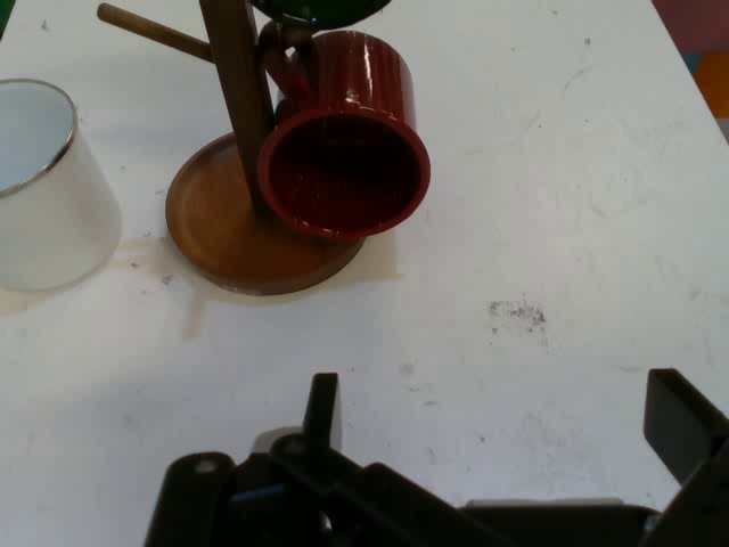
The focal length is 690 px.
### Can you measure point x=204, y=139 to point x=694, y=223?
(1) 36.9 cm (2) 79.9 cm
(1) 36.9 cm

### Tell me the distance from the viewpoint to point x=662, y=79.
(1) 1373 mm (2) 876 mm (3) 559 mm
(3) 559 mm

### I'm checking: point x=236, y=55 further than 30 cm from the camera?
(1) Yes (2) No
(1) Yes

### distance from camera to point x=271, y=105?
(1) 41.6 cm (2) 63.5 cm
(1) 41.6 cm

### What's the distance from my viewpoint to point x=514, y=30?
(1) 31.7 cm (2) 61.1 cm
(2) 61.1 cm

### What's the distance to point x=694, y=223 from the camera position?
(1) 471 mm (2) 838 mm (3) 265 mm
(1) 471 mm

